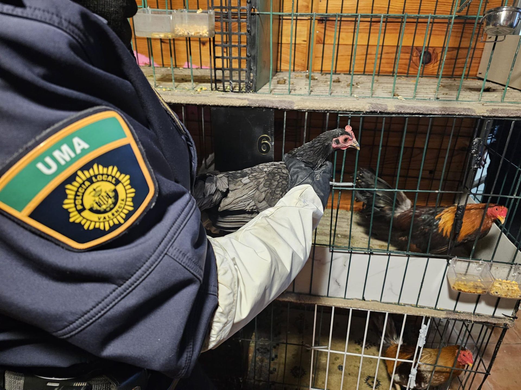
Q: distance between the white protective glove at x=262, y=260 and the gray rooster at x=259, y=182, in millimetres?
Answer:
387 millimetres
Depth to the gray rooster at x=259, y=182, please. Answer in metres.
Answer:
Close to 0.929 metres.
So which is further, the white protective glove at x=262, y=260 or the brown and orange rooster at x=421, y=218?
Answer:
That's the brown and orange rooster.
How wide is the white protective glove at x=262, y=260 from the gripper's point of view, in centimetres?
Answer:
About 12.5 centimetres.
